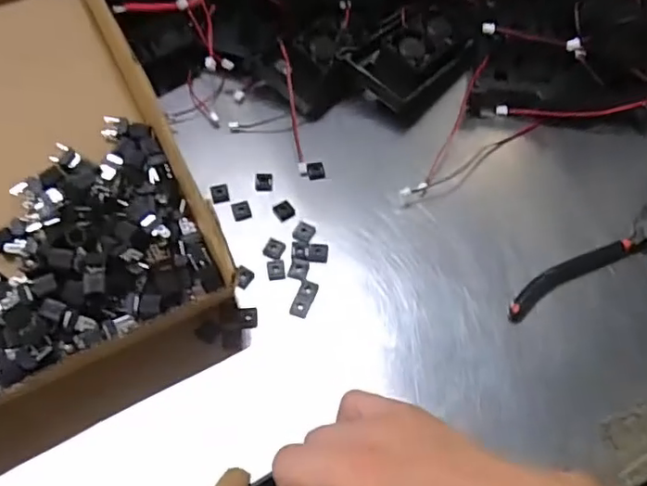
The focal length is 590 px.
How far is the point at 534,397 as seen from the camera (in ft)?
1.191

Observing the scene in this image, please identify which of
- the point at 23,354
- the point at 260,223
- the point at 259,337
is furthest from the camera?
the point at 260,223

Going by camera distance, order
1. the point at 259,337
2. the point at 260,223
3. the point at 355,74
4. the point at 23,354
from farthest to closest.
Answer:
the point at 355,74, the point at 260,223, the point at 259,337, the point at 23,354

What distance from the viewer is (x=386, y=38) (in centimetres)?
47.9

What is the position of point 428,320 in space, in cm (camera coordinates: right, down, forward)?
(7.0, 5.2, 39.1)

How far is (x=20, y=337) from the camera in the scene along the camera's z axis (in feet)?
1.137

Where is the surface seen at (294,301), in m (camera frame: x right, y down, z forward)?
(-0.020, 0.040, 0.397)

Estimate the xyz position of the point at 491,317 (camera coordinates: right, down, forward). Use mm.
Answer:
(112, 50, 390)

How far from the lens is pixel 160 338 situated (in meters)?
0.366

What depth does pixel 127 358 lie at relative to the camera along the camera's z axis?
1.184ft

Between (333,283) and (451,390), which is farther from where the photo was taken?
(333,283)

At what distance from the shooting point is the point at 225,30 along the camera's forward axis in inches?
20.36

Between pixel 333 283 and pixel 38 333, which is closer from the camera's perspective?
pixel 38 333

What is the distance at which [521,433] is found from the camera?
1.153ft

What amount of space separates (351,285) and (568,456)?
169 millimetres

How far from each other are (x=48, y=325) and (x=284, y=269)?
6.01 inches

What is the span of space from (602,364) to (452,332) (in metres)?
0.096

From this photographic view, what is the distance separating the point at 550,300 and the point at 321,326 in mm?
156

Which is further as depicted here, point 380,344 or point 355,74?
point 355,74

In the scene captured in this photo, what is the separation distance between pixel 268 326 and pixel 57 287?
13.3 cm

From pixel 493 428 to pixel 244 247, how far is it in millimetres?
203

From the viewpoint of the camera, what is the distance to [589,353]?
0.380m

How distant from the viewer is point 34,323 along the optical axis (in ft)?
1.150
